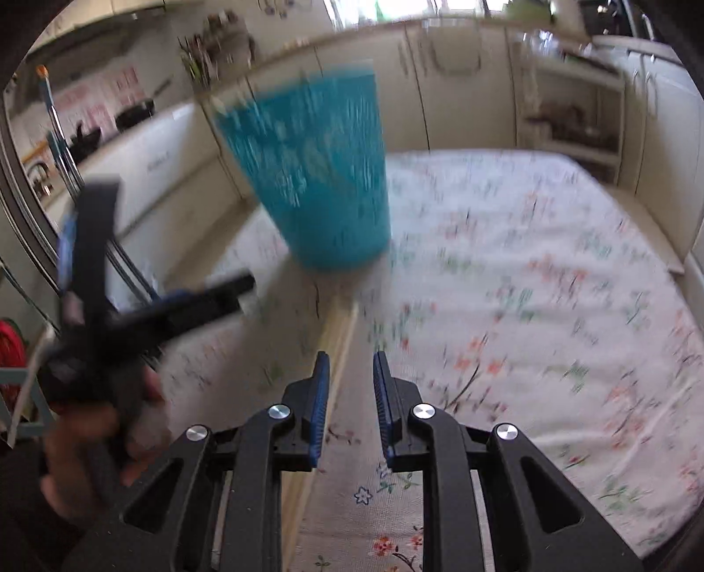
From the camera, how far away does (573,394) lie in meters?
0.111

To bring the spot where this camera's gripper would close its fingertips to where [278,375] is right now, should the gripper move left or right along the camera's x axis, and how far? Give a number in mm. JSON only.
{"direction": "left", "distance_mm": 52}

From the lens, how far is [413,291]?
0.660ft

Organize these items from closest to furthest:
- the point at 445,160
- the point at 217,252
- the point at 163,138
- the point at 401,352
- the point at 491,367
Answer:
the point at 491,367 < the point at 401,352 < the point at 445,160 < the point at 163,138 < the point at 217,252

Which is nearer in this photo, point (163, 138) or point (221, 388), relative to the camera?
point (221, 388)

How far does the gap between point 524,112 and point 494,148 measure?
22.5 cm

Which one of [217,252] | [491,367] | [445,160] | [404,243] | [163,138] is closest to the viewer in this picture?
[491,367]

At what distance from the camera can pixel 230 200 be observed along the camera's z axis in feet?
4.620

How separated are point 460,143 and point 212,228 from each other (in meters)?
1.297

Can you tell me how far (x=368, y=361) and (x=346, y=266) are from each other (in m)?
0.093

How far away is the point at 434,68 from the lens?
27.14 inches

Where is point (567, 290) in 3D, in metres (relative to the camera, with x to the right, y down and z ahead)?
(0.165, -0.004, 0.159)

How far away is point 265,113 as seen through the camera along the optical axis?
5.01 inches

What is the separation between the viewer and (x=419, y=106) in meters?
0.834

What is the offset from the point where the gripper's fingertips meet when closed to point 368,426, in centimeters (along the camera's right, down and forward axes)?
(0.8, 3.7, 1.0)

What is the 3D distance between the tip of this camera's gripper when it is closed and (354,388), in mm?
36

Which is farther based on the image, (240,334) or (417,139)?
(417,139)

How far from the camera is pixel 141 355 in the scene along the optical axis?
9.5 centimetres

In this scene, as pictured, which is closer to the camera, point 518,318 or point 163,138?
point 518,318

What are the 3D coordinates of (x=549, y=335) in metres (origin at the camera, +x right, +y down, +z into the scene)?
(0.131, 0.027, 0.143)

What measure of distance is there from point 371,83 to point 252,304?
0.678 ft

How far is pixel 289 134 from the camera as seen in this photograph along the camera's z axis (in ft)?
0.458

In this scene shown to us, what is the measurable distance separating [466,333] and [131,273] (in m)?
0.748

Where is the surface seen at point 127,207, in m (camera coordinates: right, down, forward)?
(-0.941, -0.364, 0.793)

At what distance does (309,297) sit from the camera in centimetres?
22.5

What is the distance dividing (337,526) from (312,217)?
19.8 centimetres

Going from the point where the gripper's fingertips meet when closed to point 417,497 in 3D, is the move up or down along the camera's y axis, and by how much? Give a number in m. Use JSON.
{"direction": "down", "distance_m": 0.064}
